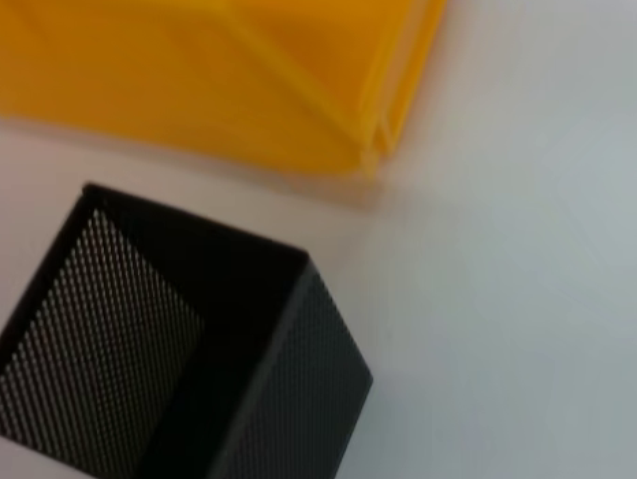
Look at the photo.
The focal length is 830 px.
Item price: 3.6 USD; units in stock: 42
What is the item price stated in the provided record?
The stated item price is 3.6 USD.
What's the z-distance of the pen holder located at <170, 392> from the camera?
From the viewpoint of this photo, the pen holder located at <170, 392> is 311 mm away.
Identify the one closer to the camera: pixel <85, 367> or pixel <603, 97>.
Measured from the camera, the closer of pixel <85, 367> and pixel <603, 97> is pixel <85, 367>.
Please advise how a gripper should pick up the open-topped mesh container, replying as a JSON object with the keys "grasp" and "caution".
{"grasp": "Pinch one of the side walls at the rim, with one finger inside the opening and one outside.", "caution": "Use moderate force so that the thin walls do not bend."}
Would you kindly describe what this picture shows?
The picture shows a blurry close-up of a black mesh container with an open top beside a glossy yellow-orange object on a pale surface.
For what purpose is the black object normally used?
Holding pens and small items.
